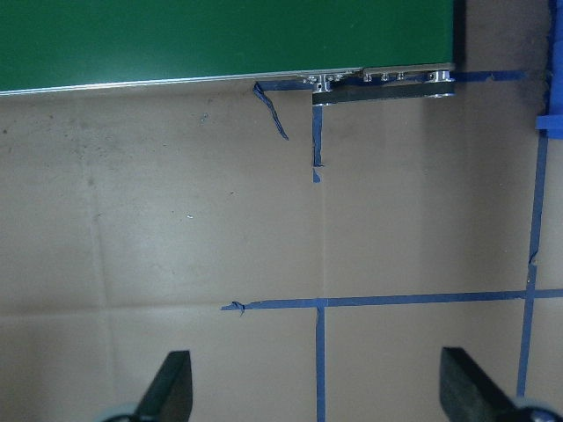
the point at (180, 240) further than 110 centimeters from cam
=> no
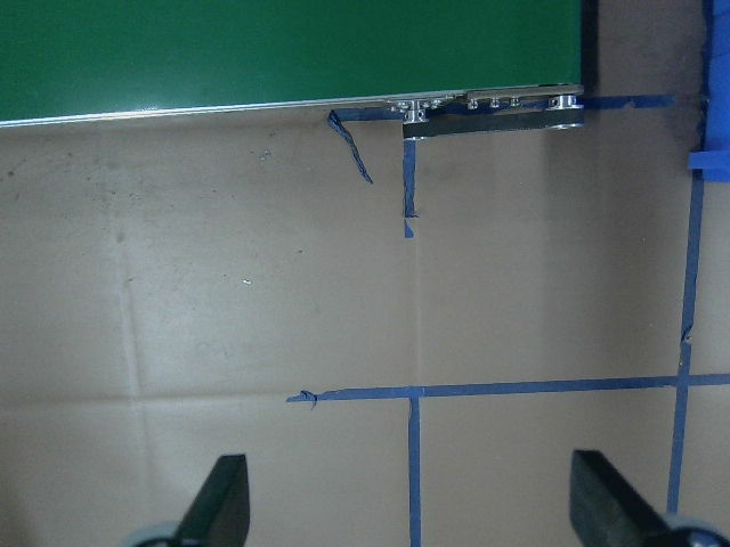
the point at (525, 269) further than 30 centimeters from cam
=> yes
